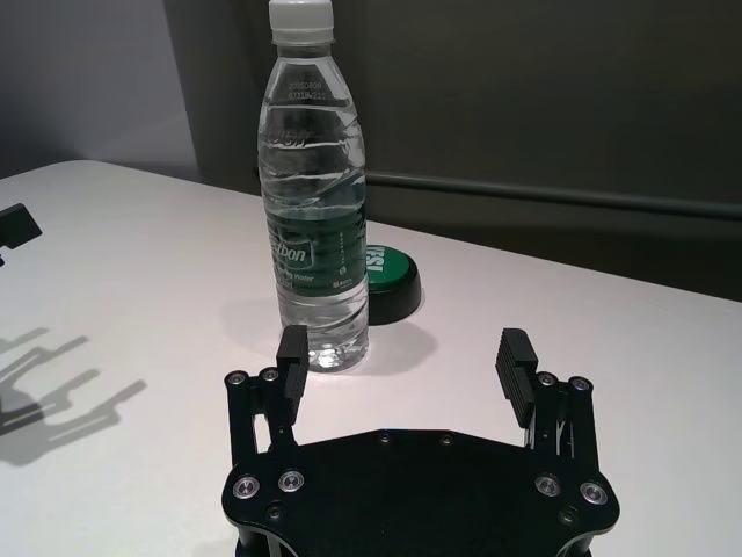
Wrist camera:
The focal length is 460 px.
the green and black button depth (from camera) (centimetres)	37.1
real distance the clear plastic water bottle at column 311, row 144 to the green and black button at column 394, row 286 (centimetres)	15.8
